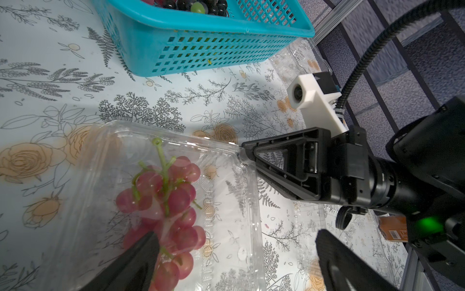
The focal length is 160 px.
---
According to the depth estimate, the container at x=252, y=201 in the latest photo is 22.6 cm from the camera.
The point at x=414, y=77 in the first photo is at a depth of 45.8 cm.
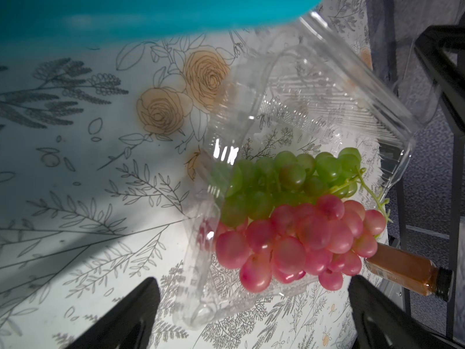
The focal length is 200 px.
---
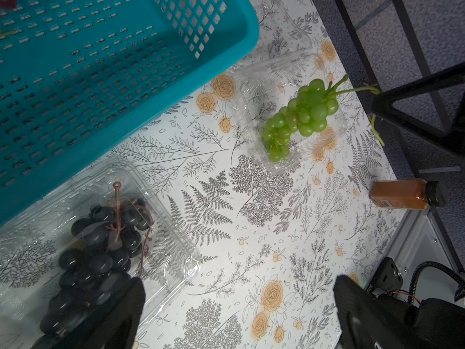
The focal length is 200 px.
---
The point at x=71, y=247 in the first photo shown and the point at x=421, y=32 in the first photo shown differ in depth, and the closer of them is the point at x=71, y=247 in the first photo shown.
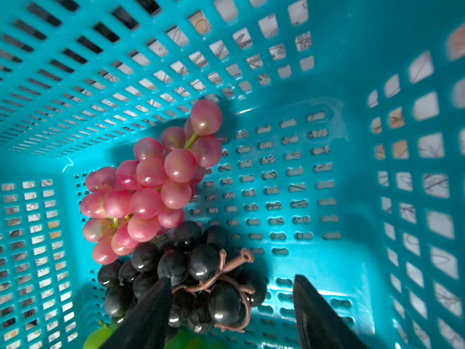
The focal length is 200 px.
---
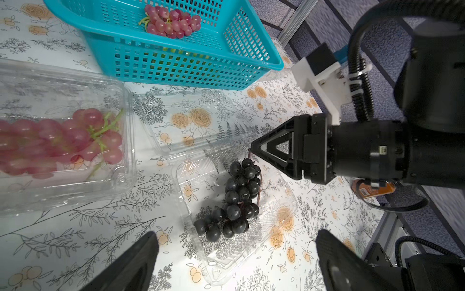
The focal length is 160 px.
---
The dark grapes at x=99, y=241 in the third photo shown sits 18.4 cm from the camera.
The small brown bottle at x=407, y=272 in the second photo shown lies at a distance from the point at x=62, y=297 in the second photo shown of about 40.0 cm.
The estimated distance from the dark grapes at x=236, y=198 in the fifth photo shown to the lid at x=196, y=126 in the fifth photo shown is 14.2 cm.
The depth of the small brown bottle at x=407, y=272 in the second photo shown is 27.5 cm.
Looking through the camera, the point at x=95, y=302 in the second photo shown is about 11.5 cm away.
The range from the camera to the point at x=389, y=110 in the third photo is 18.0 cm.
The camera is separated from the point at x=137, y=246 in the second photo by 12.4 cm.
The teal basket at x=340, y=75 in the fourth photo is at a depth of 10.5 cm.
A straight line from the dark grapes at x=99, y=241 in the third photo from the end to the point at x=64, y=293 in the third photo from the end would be 5.0 cm long.
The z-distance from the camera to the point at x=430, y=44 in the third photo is 34.8 cm.
